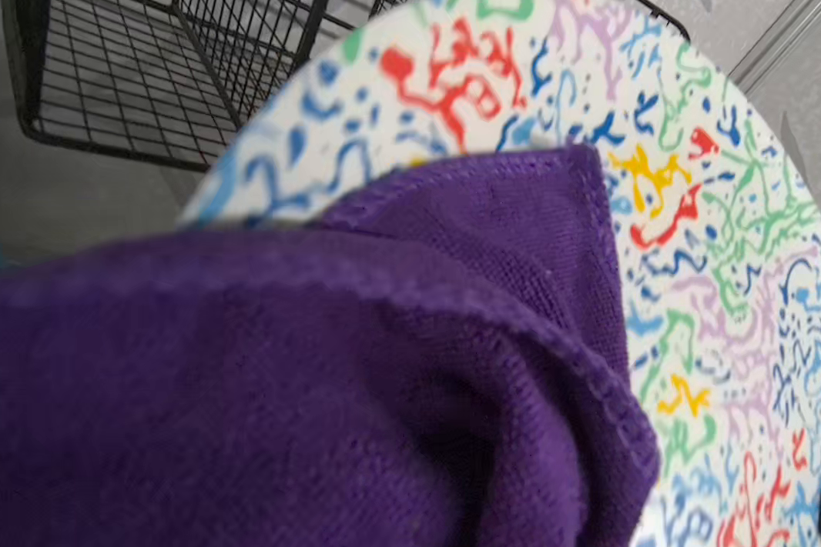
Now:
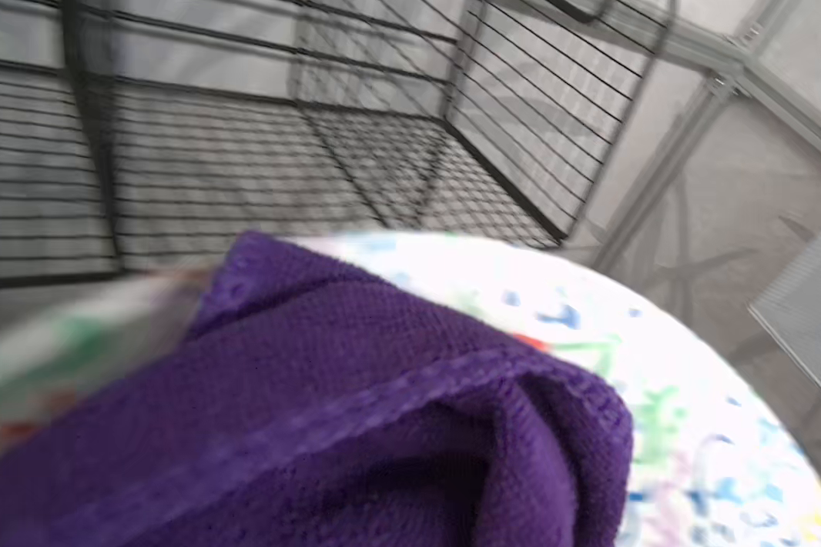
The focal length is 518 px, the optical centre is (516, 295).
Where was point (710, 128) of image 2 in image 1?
hidden
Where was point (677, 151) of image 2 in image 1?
hidden
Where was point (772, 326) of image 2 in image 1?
hidden
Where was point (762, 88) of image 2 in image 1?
hidden
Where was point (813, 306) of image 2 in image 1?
hidden
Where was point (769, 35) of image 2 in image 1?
hidden
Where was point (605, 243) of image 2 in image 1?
hidden
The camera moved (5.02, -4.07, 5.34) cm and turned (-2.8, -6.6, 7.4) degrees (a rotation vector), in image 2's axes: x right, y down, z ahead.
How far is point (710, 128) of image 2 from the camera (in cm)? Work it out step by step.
Match in image 1: hidden, so can't triangulate
Depth ≈ 72.5 cm
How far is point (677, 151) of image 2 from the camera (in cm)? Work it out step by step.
Match in image 1: hidden, so can't triangulate
Depth ≈ 74.3 cm
